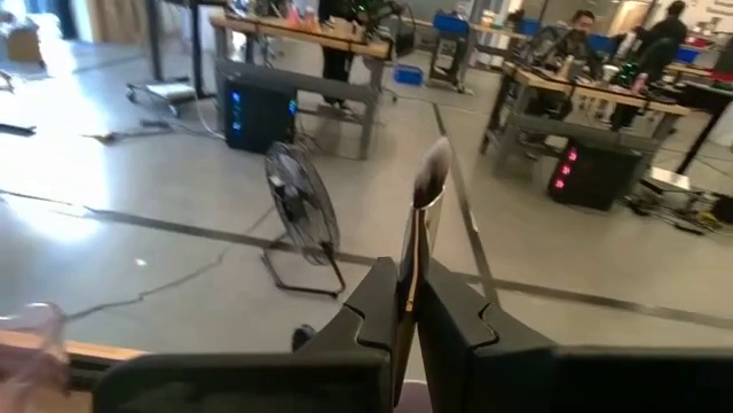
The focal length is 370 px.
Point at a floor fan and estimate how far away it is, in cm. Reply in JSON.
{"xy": [304, 205], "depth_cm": 145.2}
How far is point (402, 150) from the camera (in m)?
3.25
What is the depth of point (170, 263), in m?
1.61
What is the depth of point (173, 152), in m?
2.50
